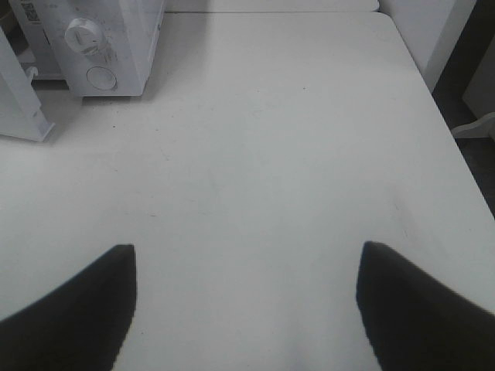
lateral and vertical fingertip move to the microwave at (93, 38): 6.4 inches left, then 2.2 inches up
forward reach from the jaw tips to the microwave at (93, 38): 13.9 inches
